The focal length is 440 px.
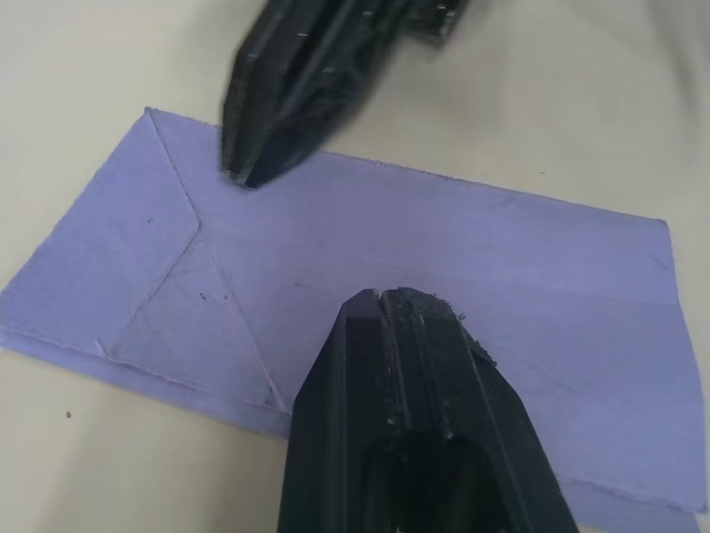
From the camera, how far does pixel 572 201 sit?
4.85 inches

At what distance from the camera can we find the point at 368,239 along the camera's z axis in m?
0.11

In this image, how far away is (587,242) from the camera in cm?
11.1

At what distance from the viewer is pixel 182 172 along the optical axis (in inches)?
4.39

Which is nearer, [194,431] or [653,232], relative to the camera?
[194,431]

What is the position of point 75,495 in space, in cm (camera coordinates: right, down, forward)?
(-5.3, 4.3, 8.1)

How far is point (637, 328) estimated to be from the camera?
9.9 cm

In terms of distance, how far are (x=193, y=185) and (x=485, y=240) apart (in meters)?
0.07

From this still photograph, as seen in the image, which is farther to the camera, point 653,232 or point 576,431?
point 653,232

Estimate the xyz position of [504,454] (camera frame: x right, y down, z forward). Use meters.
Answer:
(0.019, 0.024, 0.056)

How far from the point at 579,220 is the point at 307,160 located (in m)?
0.07

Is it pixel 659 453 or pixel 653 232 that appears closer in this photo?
pixel 659 453

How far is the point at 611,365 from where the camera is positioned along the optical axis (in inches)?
3.67

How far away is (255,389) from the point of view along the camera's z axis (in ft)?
0.28

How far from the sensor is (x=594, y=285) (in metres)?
0.10

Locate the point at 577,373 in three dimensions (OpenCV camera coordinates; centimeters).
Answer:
(4.7, 2.3, 9.2)

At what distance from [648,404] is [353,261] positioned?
69 mm

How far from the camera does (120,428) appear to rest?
0.09 m

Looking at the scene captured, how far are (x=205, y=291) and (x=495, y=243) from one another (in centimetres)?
7.0

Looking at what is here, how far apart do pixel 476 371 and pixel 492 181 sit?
7.5cm

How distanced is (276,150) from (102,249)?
0.05 meters
